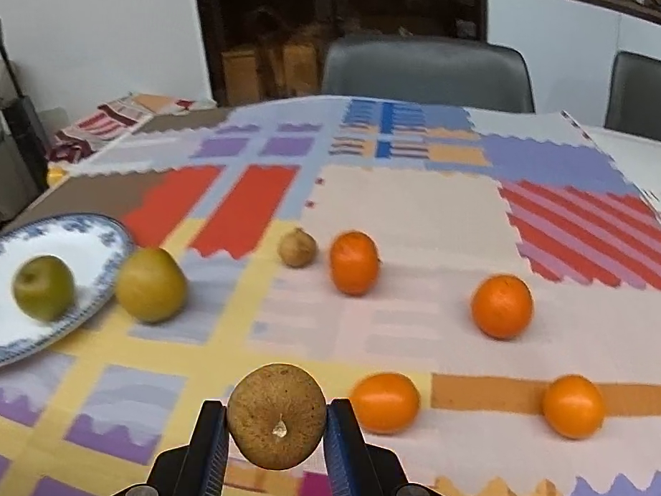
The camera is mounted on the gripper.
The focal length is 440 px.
(1) If I poke the left side of the green apple seen at (44, 281), as seen in the image, does it move closer to the small brown fruit seen at (274, 410)?
[A] yes [B] no
Solution: [A]
(2) Excluding the object nearer the right edge of the view, which one remains, the green apple seen at (44, 281) or the small brown fruit seen at (274, 410)?
[A] the green apple [B] the small brown fruit
Solution: [A]
(3) If I push the plate seen at (91, 245) from its right side, will it move toward the centre or away from the centre of the photo?
[A] toward the centre [B] away from the centre
Solution: [B]
(4) The plate seen at (91, 245) sits toward which compass direction, east or west, if this photo was taken with the camera level and looking north?
[A] east [B] west
Solution: [B]
